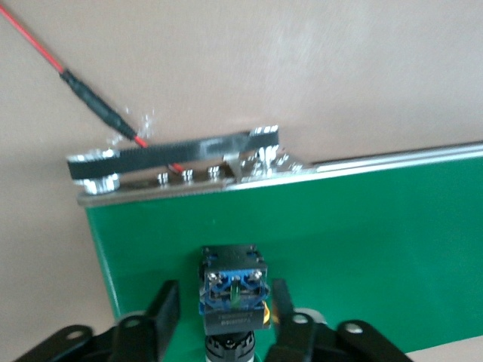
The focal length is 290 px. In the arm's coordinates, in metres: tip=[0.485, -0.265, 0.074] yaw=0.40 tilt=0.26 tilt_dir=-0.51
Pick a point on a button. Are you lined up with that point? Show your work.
Button: pixel (234, 290)
Spot straight below the gripper: (225, 294)
Error right in the picture ≈ 0.003 m
Error up in the picture ≈ 0.016 m
Picture right, in the arm's axes = (cos(yaw), sin(yaw)) = (cos(0.40), sin(0.40)) = (0.921, 0.389)
Picture up, in the arm's axes = (-sin(yaw), cos(yaw)) = (-0.389, 0.921)
Move = error right × picture right + error up × picture up = 0.003 × (0.921, 0.389) + 0.016 × (-0.389, 0.921) = (-0.003, 0.016) m
New position = tip + move = (0.485, -0.265) + (-0.003, 0.016) = (0.482, -0.249) m
Length of the move = √((-0.003)² + 0.016²) = 0.016 m
Lined up (within 0.02 m)? 0.016 < 0.02, so yes
